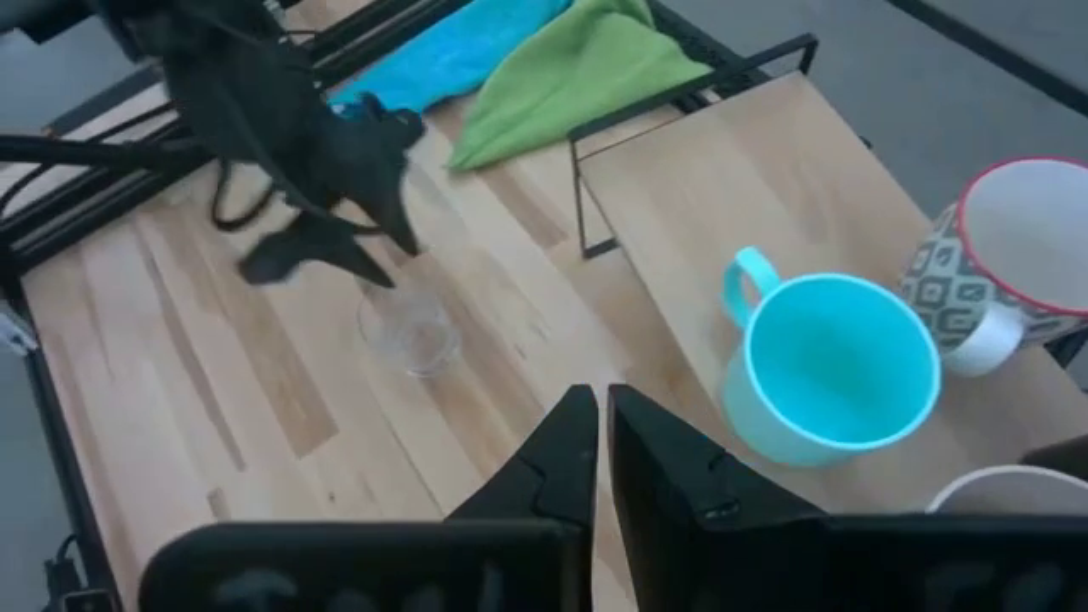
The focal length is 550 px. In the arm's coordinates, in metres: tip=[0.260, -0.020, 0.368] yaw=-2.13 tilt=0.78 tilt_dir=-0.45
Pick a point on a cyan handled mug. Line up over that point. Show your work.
Cyan handled mug: at (833, 364)
Spot straight below the gripper: (608, 516)
Gap right in the image ≈ 0.129 m
Gap up in the image ≈ 0.068 m
Image right, in the arm's axes = (cos(yaw), sin(yaw)) = (cos(-2.13), sin(-2.13)) = (-0.531, -0.848)
Image up, in the arm's axes = (-sin(yaw), cos(yaw)) = (0.848, -0.531)
Move = gap right × image right + gap up × image up = 0.129 × (-0.531, -0.848) + 0.068 × (0.848, -0.531) = (-0.011, -0.146) m
Goal = tip + move = (0.260, -0.020) + (-0.011, -0.146) = (0.249, -0.166) m
Length of the move = √((-0.011)² + (-0.146)²) = 0.146 m
Lined up already (within 0.02 m)? 0.146 ≥ 0.02, so no
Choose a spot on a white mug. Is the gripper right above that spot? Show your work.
White mug: at (1003, 255)
Spot straight below the gripper: (608, 516)
Gap right in the image ≈ 0.190 m
Gap up in the image ≈ 0.099 m
Image right, in the arm's axes = (cos(yaw), sin(yaw)) = (cos(-2.13), sin(-2.13)) = (-0.531, -0.848)
Image up, in the arm's axes = (-sin(yaw), cos(yaw)) = (0.848, -0.531)
Move = gap right × image right + gap up × image up = 0.190 × (-0.531, -0.848) + 0.099 × (0.848, -0.531) = (-0.017, -0.214) m
Goal = tip + move = (0.260, -0.020) + (-0.017, -0.214) = (0.243, -0.234) m
Length of the move = √((-0.017)² + (-0.214)²) = 0.215 m
Lined up (within 0.02 m)? 0.215 ≥ 0.02, so no
